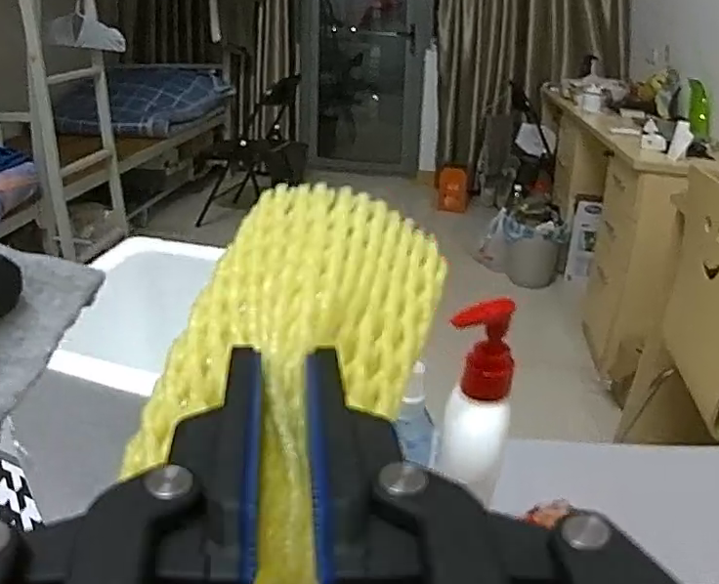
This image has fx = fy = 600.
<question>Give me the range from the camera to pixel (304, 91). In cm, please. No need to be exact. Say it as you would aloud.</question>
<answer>three hundred eighty-two centimetres</answer>
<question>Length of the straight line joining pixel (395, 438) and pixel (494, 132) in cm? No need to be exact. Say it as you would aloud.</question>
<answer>three hundred thirty-eight centimetres</answer>
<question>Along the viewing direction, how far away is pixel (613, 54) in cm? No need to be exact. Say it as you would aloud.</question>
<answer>three hundred twenty-six centimetres</answer>
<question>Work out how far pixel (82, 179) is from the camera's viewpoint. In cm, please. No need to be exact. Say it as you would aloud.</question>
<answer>one hundred ninety-six centimetres</answer>
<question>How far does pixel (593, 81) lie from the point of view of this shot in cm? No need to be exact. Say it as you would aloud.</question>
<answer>two hundred seventy-five centimetres</answer>
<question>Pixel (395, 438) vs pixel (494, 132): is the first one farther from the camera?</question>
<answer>no</answer>
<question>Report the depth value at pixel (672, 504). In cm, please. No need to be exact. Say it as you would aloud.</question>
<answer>forty-two centimetres</answer>
